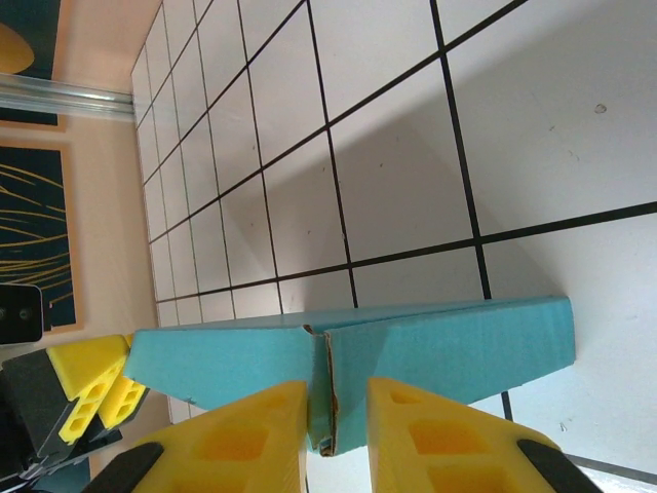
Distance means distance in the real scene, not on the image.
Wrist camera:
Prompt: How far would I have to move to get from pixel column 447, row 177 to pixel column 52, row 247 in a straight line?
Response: About 0.714 meters, straight-line.

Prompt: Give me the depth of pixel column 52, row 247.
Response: I'd say 0.687 meters.

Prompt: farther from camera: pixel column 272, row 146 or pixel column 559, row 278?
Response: pixel column 272, row 146

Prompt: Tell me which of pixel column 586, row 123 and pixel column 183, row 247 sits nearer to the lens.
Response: It looks like pixel column 586, row 123 is nearer.

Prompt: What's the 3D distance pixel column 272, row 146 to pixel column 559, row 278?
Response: The distance is about 0.251 meters.

